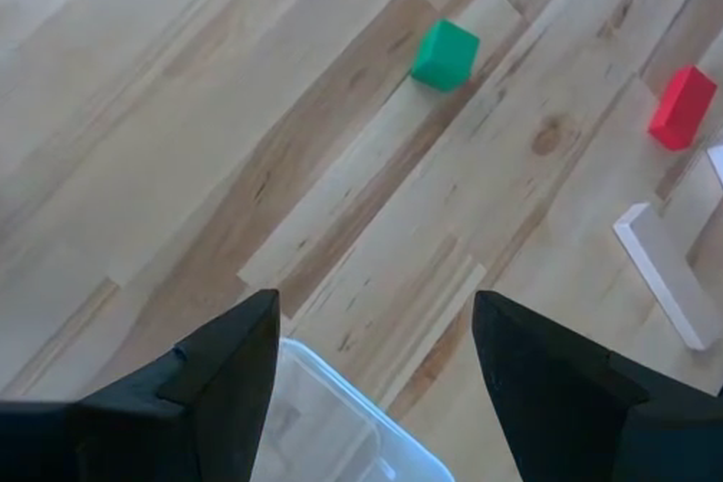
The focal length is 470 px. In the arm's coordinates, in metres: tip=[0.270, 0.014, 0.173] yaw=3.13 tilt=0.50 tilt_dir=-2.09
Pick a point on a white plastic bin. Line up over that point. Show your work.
White plastic bin: at (334, 445)
Spot straight below the gripper: (282, 287)
Gap right in the image ≈ 0.034 m
Gap up in the image ≈ -0.101 m
Image right, in the arm's axes = (cos(yaw), sin(yaw)) = (cos(3.13), sin(3.13)) = (-1.000, 0.012)
Image up, in the arm's axes = (-sin(yaw), cos(yaw)) = (-0.012, -1.000)
Move = gap right × image right + gap up × image up = 0.034 × (-1.000, 0.012) + (-0.101) × (-0.012, -1.000) = (-0.033, 0.101) m
New position = tip + move = (0.270, 0.014) + (-0.033, 0.101) = (0.237, 0.115) m
Length of the move = √((-0.033)² + 0.101²) = 0.106 m
Already lined up (within 0.02 m)? 0.106 ≥ 0.02, so no
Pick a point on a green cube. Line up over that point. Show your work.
Green cube: at (449, 48)
Spot straight below the gripper: (282, 287)
Gap right in the image ≈ 0.101 m
Gap up in the image ≈ 0.153 m
Image right, in the arm's axes = (cos(yaw), sin(yaw)) = (cos(3.13), sin(3.13)) = (-1.000, 0.012)
Image up, in the arm's axes = (-sin(yaw), cos(yaw)) = (-0.012, -1.000)
Move = gap right × image right + gap up × image up = 0.101 × (-1.000, 0.012) + 0.153 × (-0.012, -1.000) = (-0.103, -0.152) m
New position = tip + move = (0.270, 0.014) + (-0.103, -0.152) = (0.167, -0.138) m
Length of the move = √((-0.103)² + (-0.152)²) = 0.184 m
Already lined up (within 0.02 m)? 0.184 ≥ 0.02, so no
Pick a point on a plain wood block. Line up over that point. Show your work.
Plain wood block: at (660, 262)
Spot straight below the gripper: (282, 287)
Gap right in the image ≈ 0.286 m
Gap up in the image ≈ 0.016 m
Image right, in the arm's axes = (cos(yaw), sin(yaw)) = (cos(3.13), sin(3.13)) = (-1.000, 0.012)
Image up, in the arm's axes = (-sin(yaw), cos(yaw)) = (-0.012, -1.000)
Move = gap right × image right + gap up × image up = 0.286 × (-1.000, 0.012) + 0.016 × (-0.012, -1.000) = (-0.286, -0.013) m
New position = tip + move = (0.270, 0.014) + (-0.286, -0.013) = (-0.016, 0.001) m
Length of the move = √((-0.286)² + (-0.013)²) = 0.286 m
Already lined up (within 0.02 m)? 0.286 ≥ 0.02, so no
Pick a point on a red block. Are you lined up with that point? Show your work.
Red block: at (689, 92)
Spot straight below the gripper: (282, 287)
Gap right in the image ≈ 0.318 m
Gap up in the image ≈ 0.151 m
Image right, in the arm's axes = (cos(yaw), sin(yaw)) = (cos(3.13), sin(3.13)) = (-1.000, 0.012)
Image up, in the arm's axes = (-sin(yaw), cos(yaw)) = (-0.012, -1.000)
Move = gap right × image right + gap up × image up = 0.318 × (-1.000, 0.012) + 0.151 × (-0.012, -1.000) = (-0.320, -0.147) m
New position = tip + move = (0.270, 0.014) + (-0.320, -0.147) = (-0.050, -0.133) m
Length of the move = √((-0.320)² + (-0.147)²) = 0.352 m
Lined up (within 0.02 m)? 0.352 ≥ 0.02, so no
